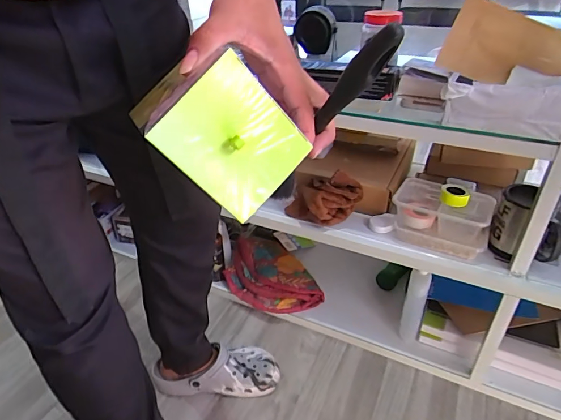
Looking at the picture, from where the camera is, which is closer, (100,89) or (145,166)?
(100,89)

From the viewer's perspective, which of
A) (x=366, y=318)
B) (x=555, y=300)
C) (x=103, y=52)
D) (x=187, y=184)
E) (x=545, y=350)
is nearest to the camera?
(x=103, y=52)

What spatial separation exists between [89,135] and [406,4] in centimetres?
216.6

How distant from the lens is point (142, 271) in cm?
68.3

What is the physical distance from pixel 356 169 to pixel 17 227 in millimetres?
679

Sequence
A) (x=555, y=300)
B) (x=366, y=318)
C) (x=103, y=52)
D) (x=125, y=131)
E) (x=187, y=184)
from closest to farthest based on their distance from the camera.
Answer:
(x=103, y=52) < (x=125, y=131) < (x=187, y=184) < (x=555, y=300) < (x=366, y=318)

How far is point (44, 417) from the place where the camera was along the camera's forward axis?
2.585ft

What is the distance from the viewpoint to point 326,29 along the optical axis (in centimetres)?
83.8

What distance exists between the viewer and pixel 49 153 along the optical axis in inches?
16.78

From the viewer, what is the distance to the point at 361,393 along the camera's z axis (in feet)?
2.788

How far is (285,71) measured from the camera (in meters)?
0.325

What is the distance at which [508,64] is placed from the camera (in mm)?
561

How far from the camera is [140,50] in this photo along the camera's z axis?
0.434 m

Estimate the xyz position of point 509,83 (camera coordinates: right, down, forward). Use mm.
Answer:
(324, -179, 558)

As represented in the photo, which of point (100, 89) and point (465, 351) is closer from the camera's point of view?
point (100, 89)

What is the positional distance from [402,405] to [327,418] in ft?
0.527

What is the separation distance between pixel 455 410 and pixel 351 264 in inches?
16.41

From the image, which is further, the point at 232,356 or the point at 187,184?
the point at 232,356

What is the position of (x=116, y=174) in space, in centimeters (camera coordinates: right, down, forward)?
(-22.4, -4.9, 53.9)

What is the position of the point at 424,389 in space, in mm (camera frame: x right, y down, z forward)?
(310, 386, 850)

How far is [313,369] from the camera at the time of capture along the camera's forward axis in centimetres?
90.0

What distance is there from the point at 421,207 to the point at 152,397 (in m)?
0.583

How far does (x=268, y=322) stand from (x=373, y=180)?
446 mm
